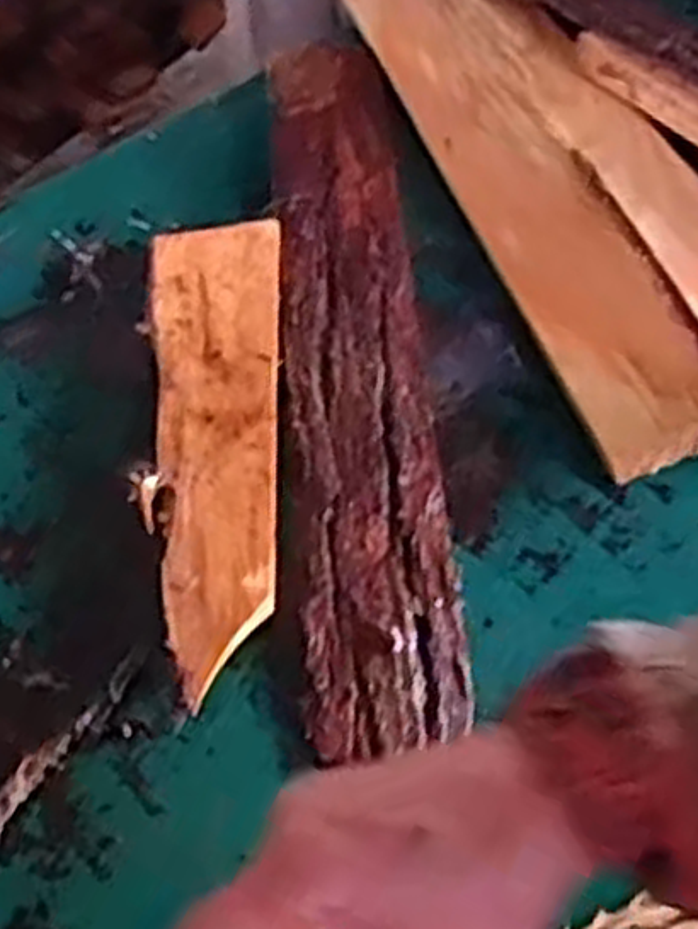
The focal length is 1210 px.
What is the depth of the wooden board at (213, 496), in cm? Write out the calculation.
Opposite edges: (197, 228), (197, 711)
True span ≈ 24.6 cm
Span in the image = 711 - 228 = 483 px
Depth = focal length × true span / span in the image = 1210 × 24.6 / 483 = 61.6 cm
